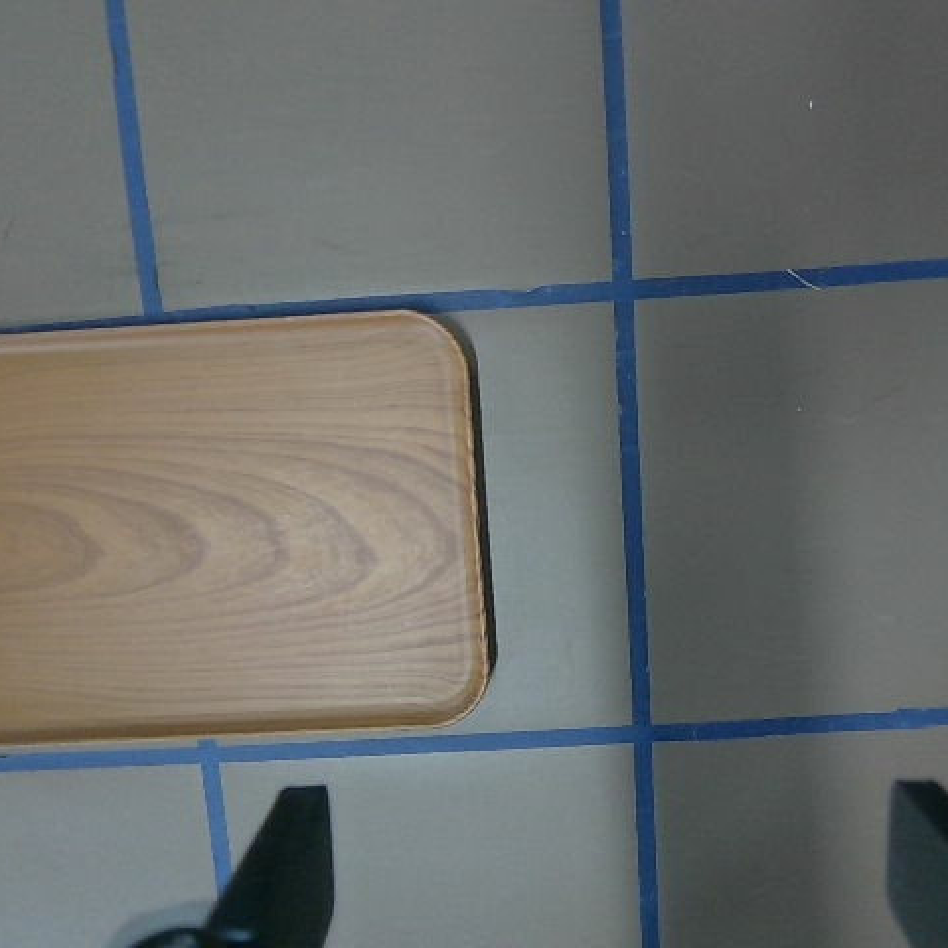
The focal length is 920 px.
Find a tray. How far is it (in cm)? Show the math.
Location: (200, 528)
Edge pixels: (178, 326), (202, 734)
Size in pixels = √((202 - 178)² + (734 - 326)²) = 409 px
Physical size ≈ 22.5 cm
Distance = focal length × physical size / size in pixels = 920 × 22.5 / 409 = 50.6 cm
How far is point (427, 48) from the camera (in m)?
0.451
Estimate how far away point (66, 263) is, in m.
0.472
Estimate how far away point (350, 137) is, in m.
0.459
